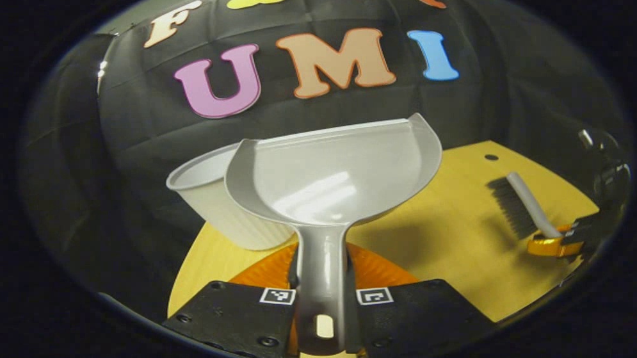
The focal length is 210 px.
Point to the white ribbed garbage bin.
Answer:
[214,205]

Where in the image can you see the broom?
[521, 205]

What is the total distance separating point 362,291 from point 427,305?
0.028 meters

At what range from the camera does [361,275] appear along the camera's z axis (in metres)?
0.092

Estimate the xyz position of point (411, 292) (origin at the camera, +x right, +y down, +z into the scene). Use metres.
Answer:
(0.038, 0.054, 0.065)

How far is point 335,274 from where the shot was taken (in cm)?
10.3

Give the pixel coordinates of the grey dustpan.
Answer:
[332, 173]

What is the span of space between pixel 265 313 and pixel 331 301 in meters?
0.045

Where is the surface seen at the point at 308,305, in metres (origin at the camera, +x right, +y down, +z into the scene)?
(-0.006, 0.075, 0.087)

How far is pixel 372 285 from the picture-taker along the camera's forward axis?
83mm

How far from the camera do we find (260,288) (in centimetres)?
7.3

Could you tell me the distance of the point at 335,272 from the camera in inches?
4.09

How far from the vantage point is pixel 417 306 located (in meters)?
0.056

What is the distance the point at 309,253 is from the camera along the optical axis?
0.372 feet

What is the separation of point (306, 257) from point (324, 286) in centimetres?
2.3

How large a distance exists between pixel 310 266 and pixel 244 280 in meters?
0.039

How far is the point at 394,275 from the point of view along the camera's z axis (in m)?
0.089
